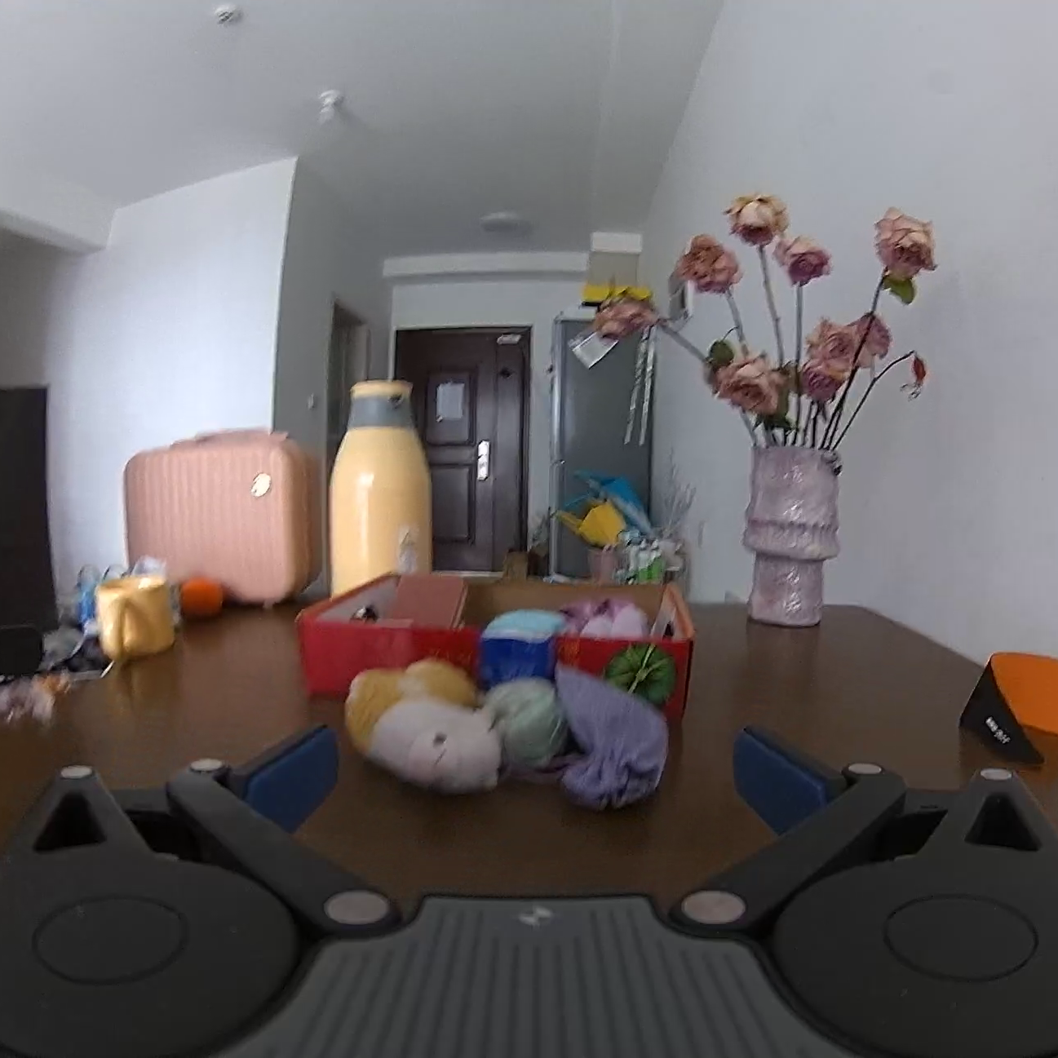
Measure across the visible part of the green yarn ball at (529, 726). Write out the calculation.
True span: about 6.3 cm
Opposite edges: (513, 680), (545, 769)
Apparent span = sqrt((545 - 513)^2 + (769 - 680)^2) = 95 px
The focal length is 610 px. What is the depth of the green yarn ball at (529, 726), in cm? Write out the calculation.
Distance = focal length * true span / apparent span = 610 * 6.3 / 95 = 40.5 cm
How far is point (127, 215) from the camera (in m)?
2.516
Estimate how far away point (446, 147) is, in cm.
253.8
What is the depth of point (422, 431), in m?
4.890
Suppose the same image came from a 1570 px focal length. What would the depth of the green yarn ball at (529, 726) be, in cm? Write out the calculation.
Distance = focal length * true span / apparent span = 1570 * 6.3 / 95 = 104.1 cm
